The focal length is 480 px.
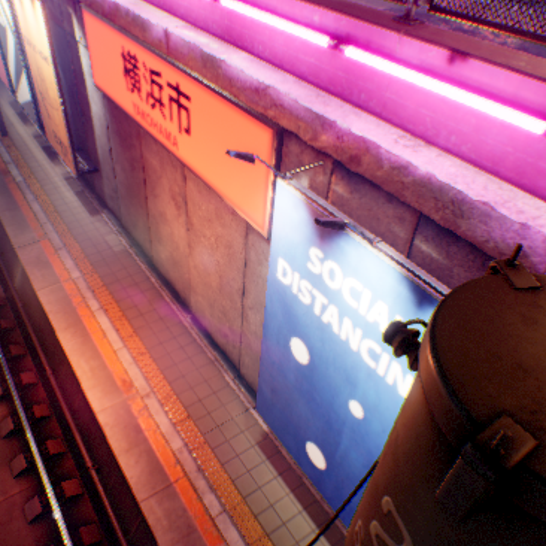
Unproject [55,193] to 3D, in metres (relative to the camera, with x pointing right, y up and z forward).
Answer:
(-6.89, 2.53, 14.62)

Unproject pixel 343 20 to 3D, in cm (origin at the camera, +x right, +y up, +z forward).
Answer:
(71, 258, 490)

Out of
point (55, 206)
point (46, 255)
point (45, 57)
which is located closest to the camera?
point (45, 57)

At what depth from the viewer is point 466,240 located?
4.23 metres

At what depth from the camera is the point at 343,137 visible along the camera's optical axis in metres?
4.74

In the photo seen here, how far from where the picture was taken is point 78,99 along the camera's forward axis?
41.3 ft

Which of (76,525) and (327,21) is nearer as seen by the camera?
(327,21)

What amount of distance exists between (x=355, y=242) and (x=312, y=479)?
4.18 metres

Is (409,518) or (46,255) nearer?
(409,518)

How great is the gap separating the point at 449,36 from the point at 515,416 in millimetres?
4173

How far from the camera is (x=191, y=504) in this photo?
7964mm

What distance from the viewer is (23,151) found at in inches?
649

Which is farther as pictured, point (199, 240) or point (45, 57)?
point (45, 57)

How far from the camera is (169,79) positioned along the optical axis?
747 centimetres

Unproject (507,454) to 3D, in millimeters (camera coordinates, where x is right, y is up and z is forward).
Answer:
(546, -424, 1166)

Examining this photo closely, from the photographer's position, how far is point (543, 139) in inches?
149

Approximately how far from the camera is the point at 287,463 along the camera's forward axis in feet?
28.4

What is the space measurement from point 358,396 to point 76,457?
23.8 feet

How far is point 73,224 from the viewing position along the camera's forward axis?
13.5 metres

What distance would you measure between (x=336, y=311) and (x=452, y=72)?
96.4 inches

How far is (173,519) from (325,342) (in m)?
4.58

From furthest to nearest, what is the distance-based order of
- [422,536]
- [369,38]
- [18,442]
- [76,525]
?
[18,442] > [76,525] > [369,38] > [422,536]

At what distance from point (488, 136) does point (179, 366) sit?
7.71 m
